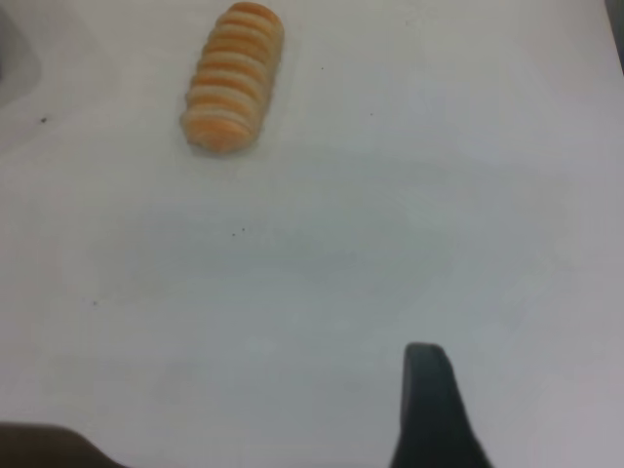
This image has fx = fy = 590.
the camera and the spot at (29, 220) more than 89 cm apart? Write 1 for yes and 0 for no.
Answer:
0
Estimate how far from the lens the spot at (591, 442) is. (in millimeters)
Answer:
roughly 408 mm
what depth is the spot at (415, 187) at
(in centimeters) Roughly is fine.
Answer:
roughly 49 cm
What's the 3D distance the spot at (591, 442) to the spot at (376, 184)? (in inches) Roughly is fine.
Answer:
roughly 10 in
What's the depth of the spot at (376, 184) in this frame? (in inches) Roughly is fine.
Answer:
roughly 19 in
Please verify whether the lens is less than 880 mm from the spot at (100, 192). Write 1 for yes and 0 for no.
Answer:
1
